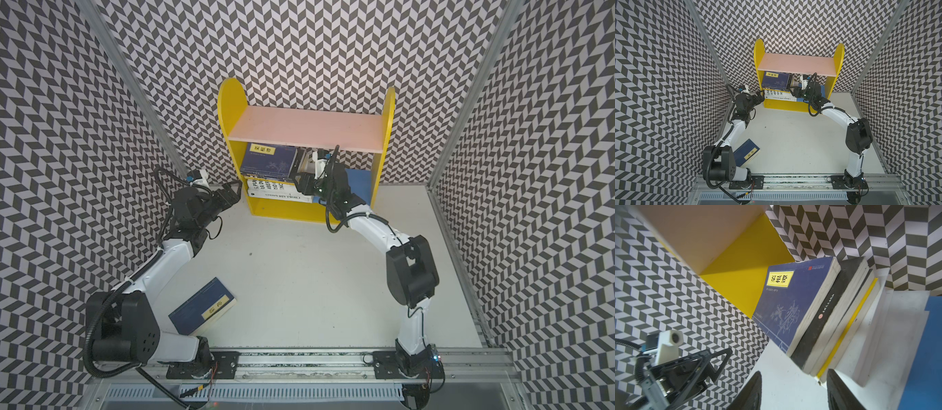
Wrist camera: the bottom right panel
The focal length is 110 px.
Q: Break down the path from the hand to the yellow label at <780, 279> into its three gripper-frame parts. Answer in a sentence.
A: Relative to the jaws and in their own frame, the yellow label at <780, 279> is 0.3 cm left, 3.0 cm up and 19.2 cm forward.
